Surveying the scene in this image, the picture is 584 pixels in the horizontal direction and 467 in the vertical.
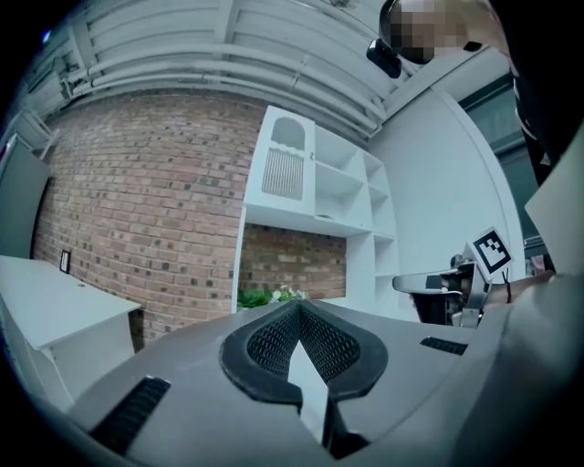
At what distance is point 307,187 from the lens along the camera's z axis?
60.9 centimetres

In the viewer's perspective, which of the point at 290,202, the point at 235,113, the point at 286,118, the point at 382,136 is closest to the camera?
the point at 290,202

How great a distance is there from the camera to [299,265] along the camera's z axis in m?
0.87

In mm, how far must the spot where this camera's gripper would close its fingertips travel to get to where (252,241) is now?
720

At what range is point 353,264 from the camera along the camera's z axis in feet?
2.80

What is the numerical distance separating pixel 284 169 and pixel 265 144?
15.0 cm

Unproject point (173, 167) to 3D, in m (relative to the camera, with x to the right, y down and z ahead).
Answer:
(-0.768, -0.413, 0.654)

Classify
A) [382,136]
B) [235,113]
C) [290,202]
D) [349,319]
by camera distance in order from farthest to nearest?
[382,136] → [235,113] → [290,202] → [349,319]

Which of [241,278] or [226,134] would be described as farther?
[226,134]

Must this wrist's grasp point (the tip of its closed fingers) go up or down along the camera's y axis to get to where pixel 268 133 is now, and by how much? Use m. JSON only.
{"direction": "up", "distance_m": 0.539}

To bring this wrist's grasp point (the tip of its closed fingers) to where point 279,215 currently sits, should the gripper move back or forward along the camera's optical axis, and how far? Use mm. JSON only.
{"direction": "forward", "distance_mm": 489}

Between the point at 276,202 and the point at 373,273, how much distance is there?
2.116 ft

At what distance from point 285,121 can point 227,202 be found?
576 millimetres

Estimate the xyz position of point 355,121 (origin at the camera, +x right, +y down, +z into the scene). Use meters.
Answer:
(0.662, -1.233, 1.217)

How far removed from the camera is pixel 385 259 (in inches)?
35.22

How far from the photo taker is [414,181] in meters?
0.96

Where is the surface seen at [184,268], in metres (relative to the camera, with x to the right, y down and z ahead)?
(-0.592, 0.193, 0.609)

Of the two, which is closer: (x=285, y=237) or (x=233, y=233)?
(x=233, y=233)

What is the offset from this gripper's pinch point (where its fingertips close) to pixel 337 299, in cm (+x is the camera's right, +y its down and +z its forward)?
(26.6, 39.1, 73.1)

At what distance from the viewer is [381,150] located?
131.5 centimetres

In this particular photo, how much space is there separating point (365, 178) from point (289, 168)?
0.56 meters

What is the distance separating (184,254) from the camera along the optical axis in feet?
2.04

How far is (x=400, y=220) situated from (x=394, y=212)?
0.336 ft

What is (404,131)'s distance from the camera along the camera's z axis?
3.376 ft

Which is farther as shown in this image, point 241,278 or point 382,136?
point 382,136

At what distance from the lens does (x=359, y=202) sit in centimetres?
86.2

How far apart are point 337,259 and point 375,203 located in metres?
0.55
